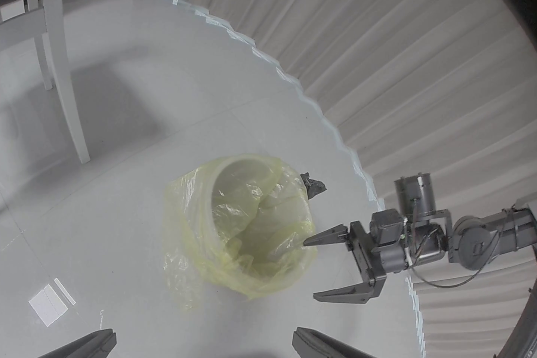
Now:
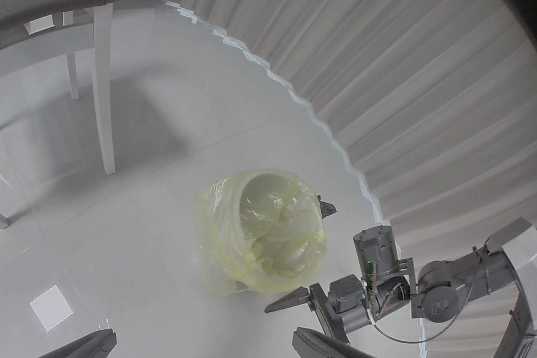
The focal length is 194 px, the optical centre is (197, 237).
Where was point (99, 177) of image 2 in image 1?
[75, 167]
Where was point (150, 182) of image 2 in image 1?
[127, 167]
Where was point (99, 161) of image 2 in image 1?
[74, 150]
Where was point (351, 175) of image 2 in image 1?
[342, 153]
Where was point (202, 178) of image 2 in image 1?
[183, 160]
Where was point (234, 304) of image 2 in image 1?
[221, 290]
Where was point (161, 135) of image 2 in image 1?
[138, 118]
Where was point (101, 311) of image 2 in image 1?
[83, 304]
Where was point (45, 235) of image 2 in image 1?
[23, 231]
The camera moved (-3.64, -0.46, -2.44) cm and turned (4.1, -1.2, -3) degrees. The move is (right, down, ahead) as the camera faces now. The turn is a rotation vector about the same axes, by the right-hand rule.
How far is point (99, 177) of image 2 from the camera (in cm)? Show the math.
Match in image 1: (75, 167)
Lens distortion: too large to triangulate
Depth by eye: about 49.5 cm
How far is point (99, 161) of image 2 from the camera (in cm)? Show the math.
Match in image 1: (74, 150)
Lens distortion: too large to triangulate
Depth by eye: about 50.6 cm
